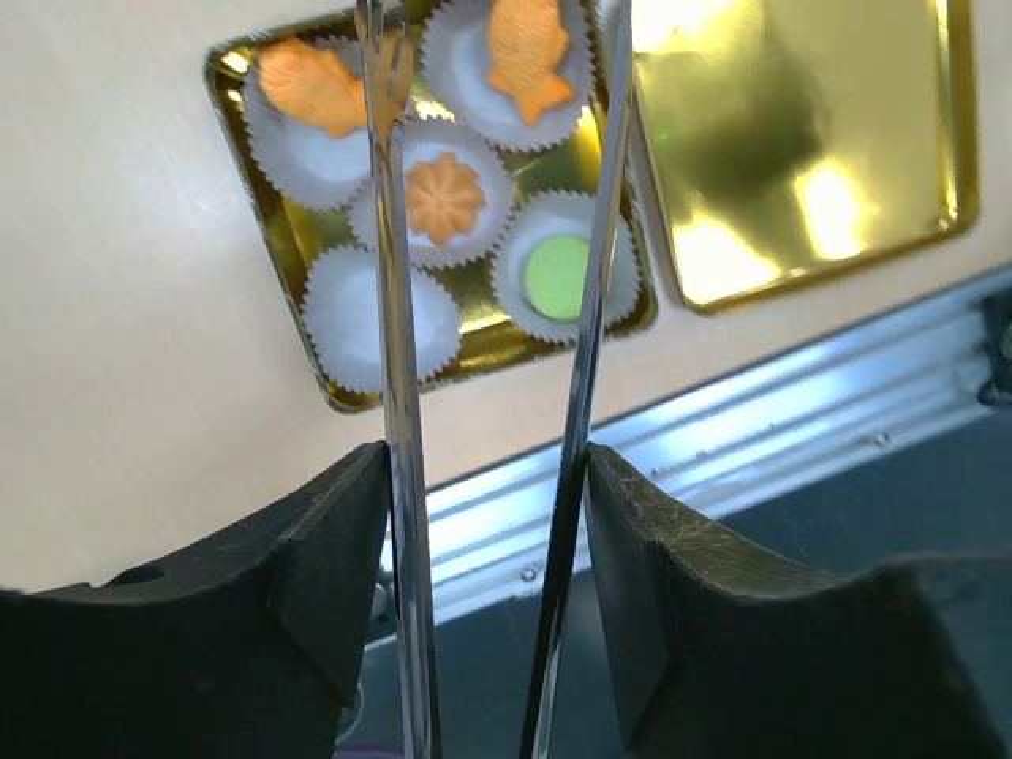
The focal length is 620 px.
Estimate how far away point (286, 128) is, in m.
0.291
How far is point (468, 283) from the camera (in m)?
0.318
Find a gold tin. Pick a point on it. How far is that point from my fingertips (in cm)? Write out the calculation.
Where the fingertips would meet: at (485, 455), depth ≈ 14.9 cm
Gold tin: at (810, 125), depth ≈ 33.2 cm
Forward = object depth - fingertip depth = 33.2 - 14.9 = 18.3 cm
Right of the fingertips ≈ 16.9 cm
Down from the fingertips ≈ -15.9 cm
Total distance = √(forward² + right² + down²) = √(18.3² + 16.9² + (-15.9)²) = 29.6 cm
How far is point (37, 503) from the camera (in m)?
0.360
